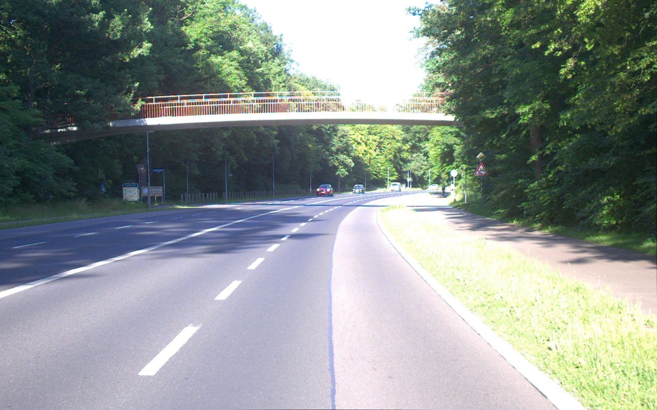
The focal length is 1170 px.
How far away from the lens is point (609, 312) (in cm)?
1304

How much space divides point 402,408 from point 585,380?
1.82 meters

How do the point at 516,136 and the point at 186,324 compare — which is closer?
the point at 186,324

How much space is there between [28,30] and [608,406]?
64465 millimetres

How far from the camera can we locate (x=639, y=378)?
8.77 meters

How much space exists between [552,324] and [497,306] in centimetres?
184

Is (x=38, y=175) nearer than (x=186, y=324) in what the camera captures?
No

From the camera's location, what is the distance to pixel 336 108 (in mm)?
71607

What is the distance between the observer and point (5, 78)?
54.8 m

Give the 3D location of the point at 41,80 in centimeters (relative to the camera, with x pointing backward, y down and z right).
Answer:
(-6683, -682, -1624)

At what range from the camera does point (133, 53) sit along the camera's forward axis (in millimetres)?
68196

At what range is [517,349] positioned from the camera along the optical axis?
1091 centimetres

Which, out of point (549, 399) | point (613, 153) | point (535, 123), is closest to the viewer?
point (549, 399)

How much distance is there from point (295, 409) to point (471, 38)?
38.5 meters

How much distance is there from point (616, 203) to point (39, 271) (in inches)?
731

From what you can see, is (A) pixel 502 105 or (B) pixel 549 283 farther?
(A) pixel 502 105

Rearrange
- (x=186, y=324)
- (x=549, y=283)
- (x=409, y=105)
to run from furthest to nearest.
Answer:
(x=409, y=105)
(x=549, y=283)
(x=186, y=324)

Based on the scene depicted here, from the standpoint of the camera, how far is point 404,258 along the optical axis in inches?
947

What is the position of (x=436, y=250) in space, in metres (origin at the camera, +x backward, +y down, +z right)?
(-25.65, 1.09, 2.40)

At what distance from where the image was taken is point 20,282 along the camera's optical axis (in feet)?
56.2

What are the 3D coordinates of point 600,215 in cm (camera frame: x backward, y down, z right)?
(-3297, 40, 770)

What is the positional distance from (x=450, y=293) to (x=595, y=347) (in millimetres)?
5852

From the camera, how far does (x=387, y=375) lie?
919cm
